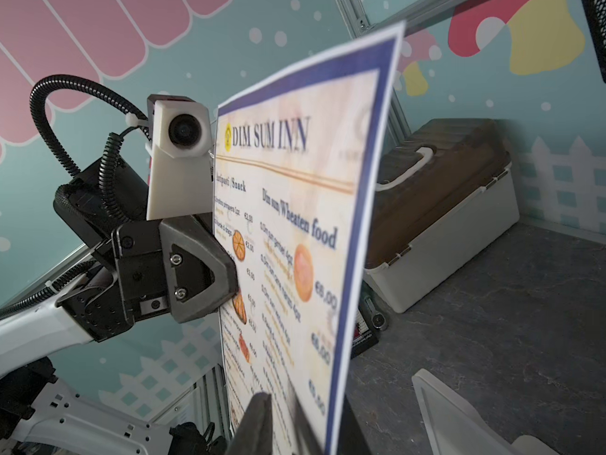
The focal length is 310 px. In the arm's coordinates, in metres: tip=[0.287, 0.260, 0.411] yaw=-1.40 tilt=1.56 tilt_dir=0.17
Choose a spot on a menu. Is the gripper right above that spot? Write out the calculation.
Menu: at (300, 128)
Spot straight below the gripper: (297, 416)
Offset right in the image: about 0.039 m
Offset up in the image: about 0.019 m
Image right, in the arm's axes = (cos(yaw), sin(yaw)) = (cos(-1.40), sin(-1.40)) = (0.170, -0.985)
Image up, in the arm's axes = (-sin(yaw), cos(yaw)) = (0.985, 0.170)
Move = offset right * image right + offset up * image up = 0.039 * (0.170, -0.985) + 0.019 * (0.985, 0.170) = (0.025, -0.035) m
Goal = tip + move = (0.287, 0.260) + (0.025, -0.035) = (0.312, 0.225) m
Distance to move = sqrt(0.025^2 + (-0.035)^2) = 0.043 m
Lined up (within 0.02 m)? 0.043 >= 0.02, so no
